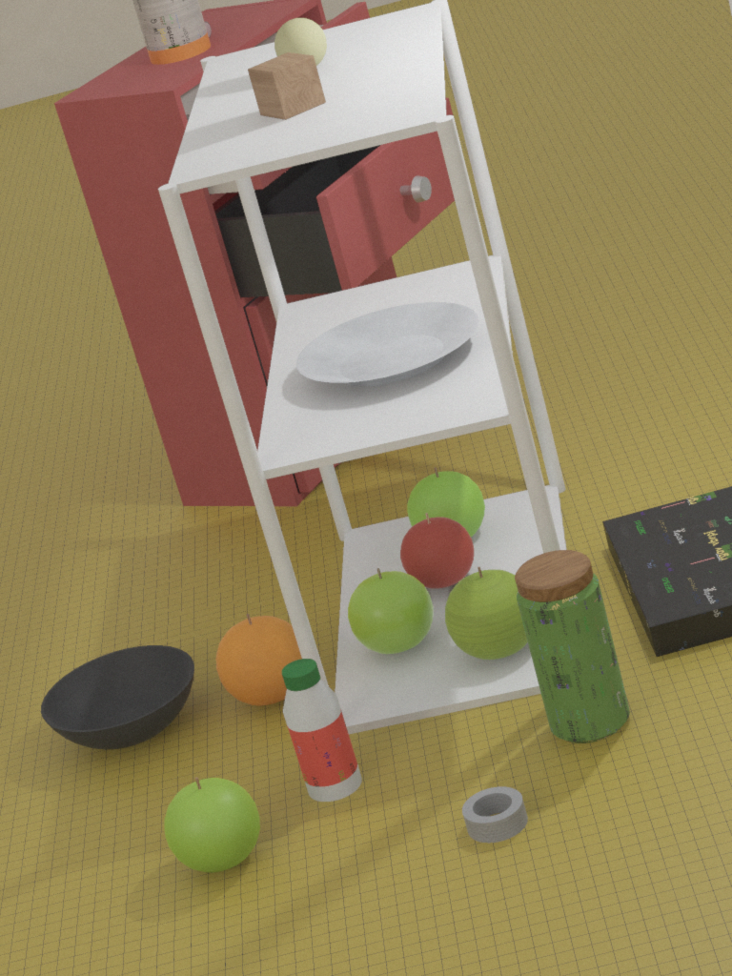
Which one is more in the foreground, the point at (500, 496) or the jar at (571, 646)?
The jar at (571, 646)
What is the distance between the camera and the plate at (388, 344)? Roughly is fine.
~7 feet
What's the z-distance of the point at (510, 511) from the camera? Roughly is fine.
~8 feet
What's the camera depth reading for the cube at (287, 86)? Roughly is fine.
~6 feet
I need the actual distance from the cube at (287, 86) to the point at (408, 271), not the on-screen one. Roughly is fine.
~4 feet
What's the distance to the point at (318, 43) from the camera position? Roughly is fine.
~7 feet
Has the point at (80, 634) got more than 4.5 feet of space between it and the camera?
Yes
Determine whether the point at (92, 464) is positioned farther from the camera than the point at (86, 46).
No
